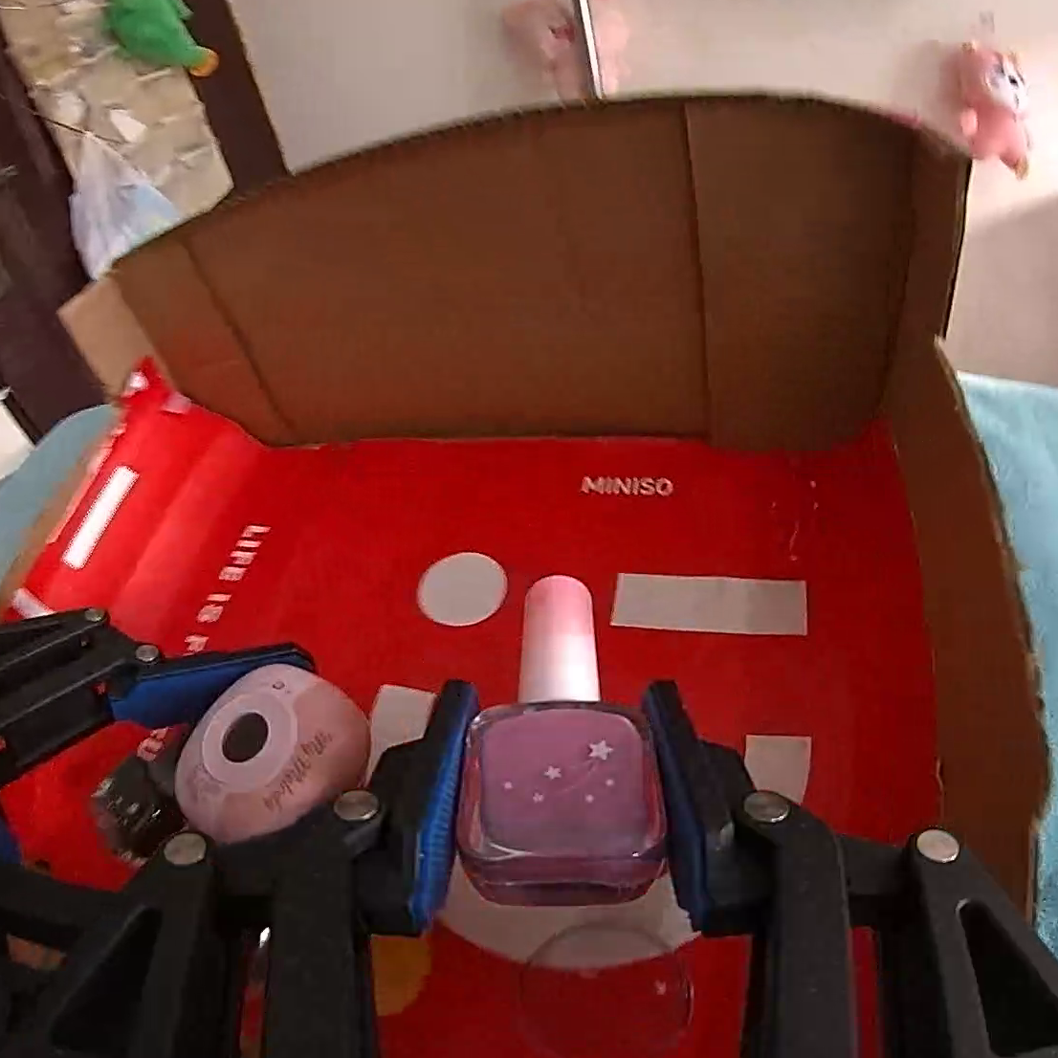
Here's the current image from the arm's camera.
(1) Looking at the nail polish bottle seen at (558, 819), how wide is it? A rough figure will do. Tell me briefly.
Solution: The nail polish bottle seen at (558, 819): about 33 millimeters.
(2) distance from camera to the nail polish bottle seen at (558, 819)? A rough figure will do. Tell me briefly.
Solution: Somewhere near 87 millimeters.
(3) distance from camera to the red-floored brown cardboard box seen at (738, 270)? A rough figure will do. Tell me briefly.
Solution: Approximately 165 millimeters.
